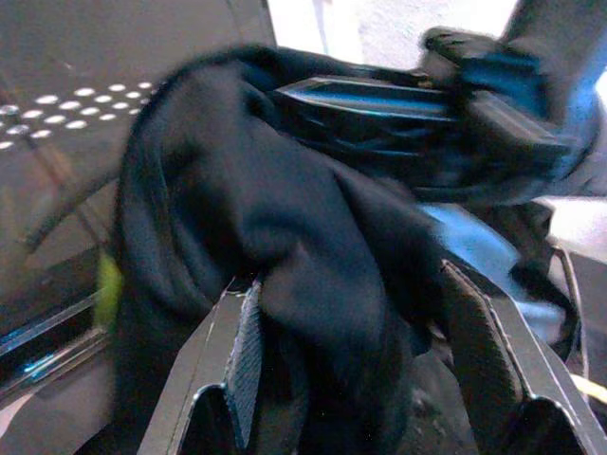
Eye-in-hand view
1. How much distance separates the camera from the point at (94,123)? Tell me briefly.
About 30.4 centimeters from the camera.
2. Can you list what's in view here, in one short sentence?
There is a bunched dark cloth, a pair of gripper jaws, a second robotic-looking arm or gripper, some light blue material and a dark panel with rows of holes.
3. So how far is the dark garment at (285,256) from the point at (94,123)? Tell me briefly.
I'd say 28.2 centimeters.
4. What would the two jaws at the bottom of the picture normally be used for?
Gripping and picking up objects
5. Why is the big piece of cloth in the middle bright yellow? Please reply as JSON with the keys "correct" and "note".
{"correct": false, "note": "The big piece of cloth in the middle is dark, nearly black, not bright yellow."}
